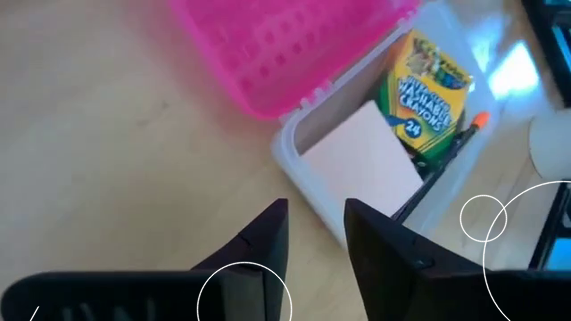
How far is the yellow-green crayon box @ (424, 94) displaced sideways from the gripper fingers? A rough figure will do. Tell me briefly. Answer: Just about 0.10 meters right.
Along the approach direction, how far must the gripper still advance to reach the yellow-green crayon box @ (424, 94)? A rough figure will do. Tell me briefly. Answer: 0.14 meters or so.
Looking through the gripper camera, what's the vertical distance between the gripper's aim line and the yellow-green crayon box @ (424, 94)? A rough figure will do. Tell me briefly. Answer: Target offset 0.03 meters up.
